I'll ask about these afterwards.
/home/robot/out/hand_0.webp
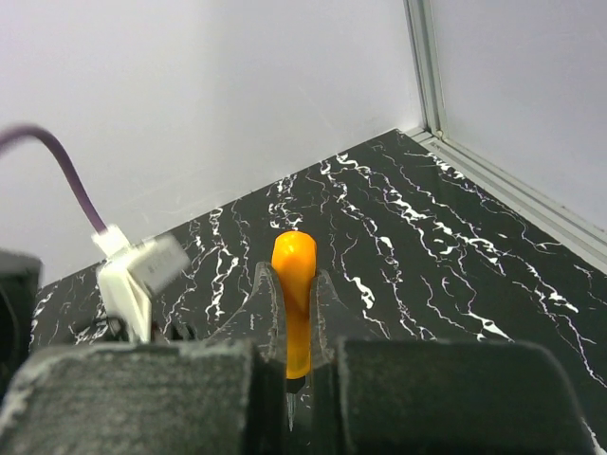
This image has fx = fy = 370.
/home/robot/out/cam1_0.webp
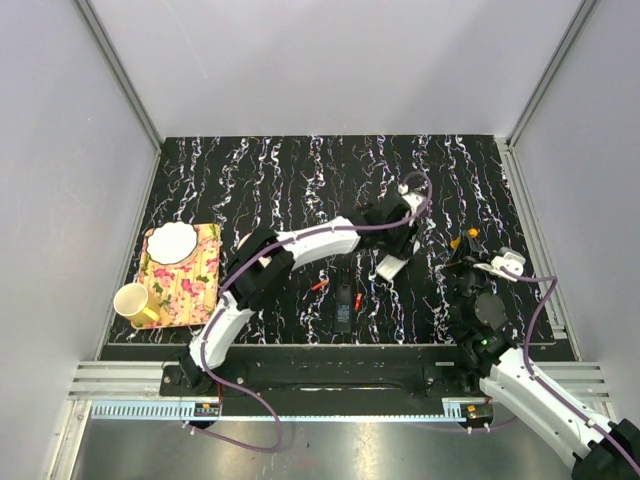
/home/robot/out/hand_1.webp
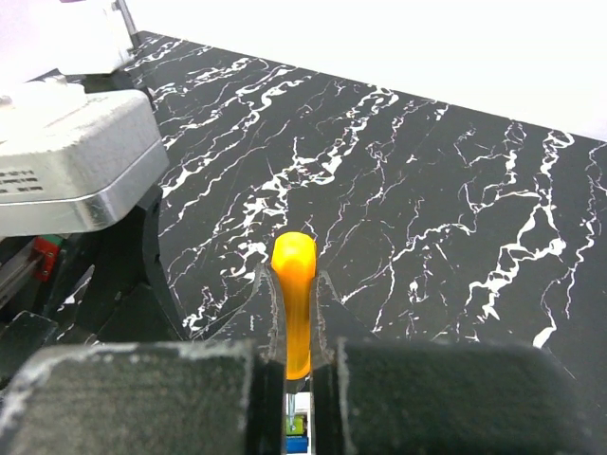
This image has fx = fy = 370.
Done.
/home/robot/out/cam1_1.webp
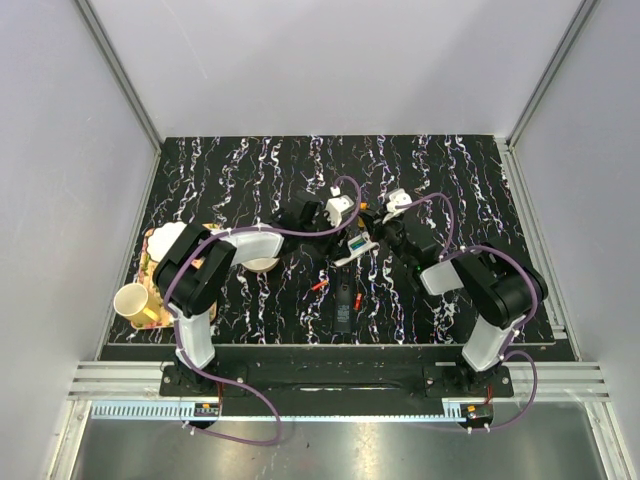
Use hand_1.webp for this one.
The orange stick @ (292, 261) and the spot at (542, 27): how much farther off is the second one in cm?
24.4 cm

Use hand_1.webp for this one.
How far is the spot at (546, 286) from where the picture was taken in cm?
28.5 cm

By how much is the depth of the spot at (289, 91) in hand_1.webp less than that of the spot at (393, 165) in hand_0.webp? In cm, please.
10.0 cm

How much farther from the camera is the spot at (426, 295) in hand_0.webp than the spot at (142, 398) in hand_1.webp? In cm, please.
36.2 cm

